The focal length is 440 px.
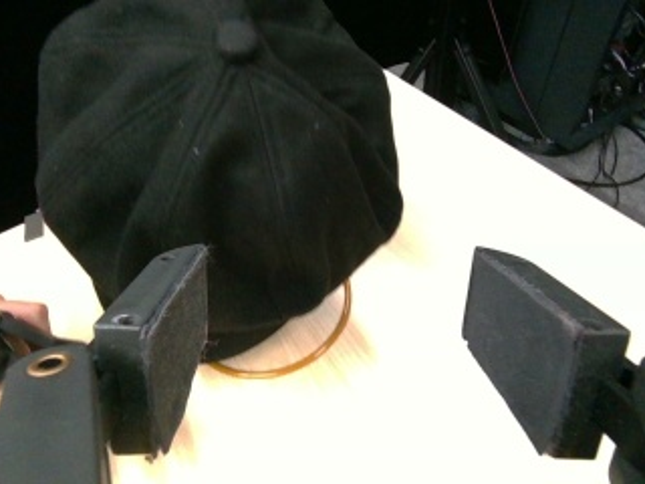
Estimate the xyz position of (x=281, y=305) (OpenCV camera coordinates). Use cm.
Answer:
(-2.5, 3.7, 25.5)

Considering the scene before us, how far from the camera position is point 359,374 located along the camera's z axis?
0.357 meters

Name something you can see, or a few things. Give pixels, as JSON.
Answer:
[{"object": "thin yellow ring", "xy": [313, 355]}]

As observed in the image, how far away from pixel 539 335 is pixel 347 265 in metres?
0.193

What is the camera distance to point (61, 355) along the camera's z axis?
6.4cm

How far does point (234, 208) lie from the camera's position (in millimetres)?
207

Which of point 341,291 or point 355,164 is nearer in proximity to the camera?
point 355,164

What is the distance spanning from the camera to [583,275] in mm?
399

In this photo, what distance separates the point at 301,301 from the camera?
0.844 ft

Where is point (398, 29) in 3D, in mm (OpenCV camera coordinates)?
(234, -665, 1382)

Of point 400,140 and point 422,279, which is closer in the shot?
point 422,279

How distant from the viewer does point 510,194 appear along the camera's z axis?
46.9 centimetres

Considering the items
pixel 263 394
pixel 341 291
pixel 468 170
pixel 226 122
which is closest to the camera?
pixel 226 122

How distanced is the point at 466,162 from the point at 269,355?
0.311 meters

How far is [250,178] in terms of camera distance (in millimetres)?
203

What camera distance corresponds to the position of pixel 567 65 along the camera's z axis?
1226 mm

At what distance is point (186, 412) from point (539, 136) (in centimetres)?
139.8

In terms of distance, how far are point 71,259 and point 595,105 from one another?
1.474 meters
